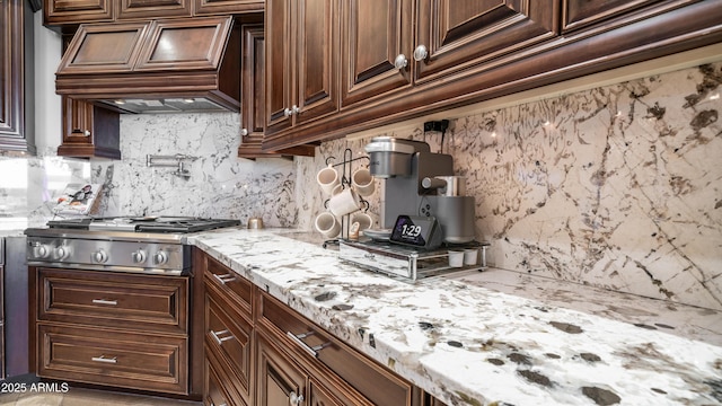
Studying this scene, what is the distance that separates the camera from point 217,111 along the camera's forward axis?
2.44 meters

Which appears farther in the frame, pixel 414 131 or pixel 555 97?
pixel 414 131

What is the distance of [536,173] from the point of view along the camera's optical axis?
97 cm

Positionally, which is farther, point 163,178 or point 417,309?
point 163,178

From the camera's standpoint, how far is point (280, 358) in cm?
95

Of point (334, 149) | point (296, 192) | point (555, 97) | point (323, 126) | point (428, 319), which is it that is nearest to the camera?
point (428, 319)

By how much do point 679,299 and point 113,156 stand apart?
2.99 metres

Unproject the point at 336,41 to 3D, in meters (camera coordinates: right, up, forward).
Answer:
(-0.08, 0.55, 1.19)

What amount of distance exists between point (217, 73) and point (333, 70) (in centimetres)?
105

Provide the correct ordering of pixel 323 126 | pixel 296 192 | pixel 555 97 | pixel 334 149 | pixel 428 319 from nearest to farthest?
pixel 428 319 < pixel 555 97 < pixel 323 126 < pixel 334 149 < pixel 296 192

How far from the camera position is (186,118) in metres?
2.51

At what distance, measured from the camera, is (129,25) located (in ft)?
6.86

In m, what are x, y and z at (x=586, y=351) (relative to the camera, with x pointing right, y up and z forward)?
(0.32, -0.21, 0.50)

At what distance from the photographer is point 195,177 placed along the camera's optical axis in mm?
2508

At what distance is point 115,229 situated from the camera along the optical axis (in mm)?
1840

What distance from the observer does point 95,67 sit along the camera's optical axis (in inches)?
79.0

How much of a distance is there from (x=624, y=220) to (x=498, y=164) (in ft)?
1.19

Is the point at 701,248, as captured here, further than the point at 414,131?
No

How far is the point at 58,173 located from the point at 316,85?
2.28m

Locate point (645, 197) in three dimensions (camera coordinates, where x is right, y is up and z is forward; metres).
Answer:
(0.62, 0.01, 0.76)

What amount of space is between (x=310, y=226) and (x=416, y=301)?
149 centimetres

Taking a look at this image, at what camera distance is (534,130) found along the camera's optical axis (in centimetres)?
97

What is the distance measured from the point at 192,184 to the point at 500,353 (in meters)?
2.49
